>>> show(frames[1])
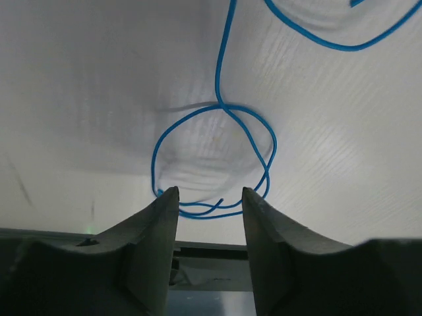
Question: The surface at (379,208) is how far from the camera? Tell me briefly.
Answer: Roughly 20.8 centimeters from the viewpoint.

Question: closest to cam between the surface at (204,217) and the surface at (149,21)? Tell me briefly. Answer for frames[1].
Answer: the surface at (149,21)

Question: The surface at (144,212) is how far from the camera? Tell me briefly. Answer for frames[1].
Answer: 10.2 centimeters from the camera.

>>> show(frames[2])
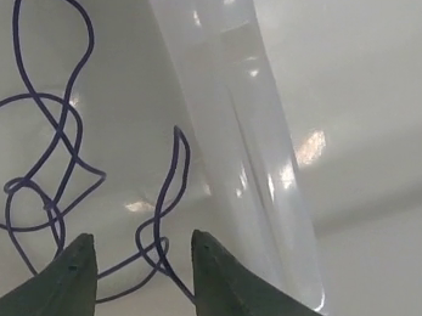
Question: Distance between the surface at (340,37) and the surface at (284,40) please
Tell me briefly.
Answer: Looks like 2.1 centimeters.

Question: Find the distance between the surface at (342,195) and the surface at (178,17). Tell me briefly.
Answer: Looks like 10.6 centimeters.

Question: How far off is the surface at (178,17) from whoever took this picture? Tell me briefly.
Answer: That's 15.7 centimeters.

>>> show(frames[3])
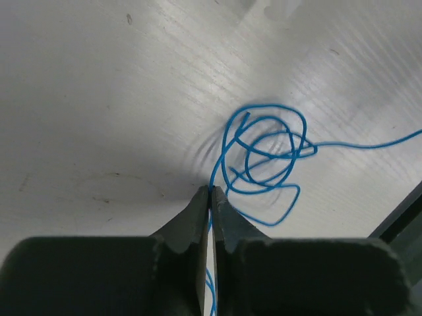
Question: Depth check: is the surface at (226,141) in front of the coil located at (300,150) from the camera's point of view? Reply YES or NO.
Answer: YES

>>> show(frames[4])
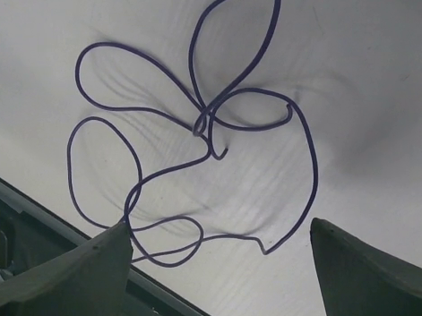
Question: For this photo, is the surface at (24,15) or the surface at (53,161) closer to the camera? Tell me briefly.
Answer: The surface at (24,15) sits closer.

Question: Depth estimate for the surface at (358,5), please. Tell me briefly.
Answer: It's roughly 12.2 centimeters from the lens.

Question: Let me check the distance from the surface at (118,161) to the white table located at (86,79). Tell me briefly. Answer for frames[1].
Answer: I'd say 5.3 centimeters.

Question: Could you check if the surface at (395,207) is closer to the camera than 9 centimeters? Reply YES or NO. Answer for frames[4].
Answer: NO

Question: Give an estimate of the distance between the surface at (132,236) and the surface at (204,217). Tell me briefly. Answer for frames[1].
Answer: Around 12.6 centimeters.

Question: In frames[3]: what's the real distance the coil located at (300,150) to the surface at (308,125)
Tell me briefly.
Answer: That's roughly 1.6 centimeters.

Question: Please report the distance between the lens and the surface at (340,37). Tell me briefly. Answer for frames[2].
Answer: I'd say 18.8 centimeters.

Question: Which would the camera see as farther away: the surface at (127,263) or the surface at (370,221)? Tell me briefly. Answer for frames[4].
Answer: The surface at (370,221), I'd say.

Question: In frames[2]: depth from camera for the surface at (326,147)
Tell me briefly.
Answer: 20.4 centimeters, roughly.

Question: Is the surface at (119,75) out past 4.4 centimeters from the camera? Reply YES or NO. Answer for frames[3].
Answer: YES

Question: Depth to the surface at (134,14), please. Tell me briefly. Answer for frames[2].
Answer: Depth: 16.8 centimeters.

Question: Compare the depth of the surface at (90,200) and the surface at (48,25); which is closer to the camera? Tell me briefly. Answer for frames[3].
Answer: The surface at (48,25).

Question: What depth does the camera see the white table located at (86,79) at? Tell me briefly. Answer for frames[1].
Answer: Maybe 10.3 centimeters.

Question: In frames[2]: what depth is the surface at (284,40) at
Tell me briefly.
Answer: Close to 18.5 centimeters.

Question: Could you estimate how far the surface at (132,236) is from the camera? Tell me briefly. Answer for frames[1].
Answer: Depth: 7.7 centimeters.

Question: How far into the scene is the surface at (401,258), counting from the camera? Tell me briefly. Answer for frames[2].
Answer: Estimated at 22.1 centimeters.

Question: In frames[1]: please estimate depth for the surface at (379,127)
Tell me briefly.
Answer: Estimated at 13.4 centimeters.

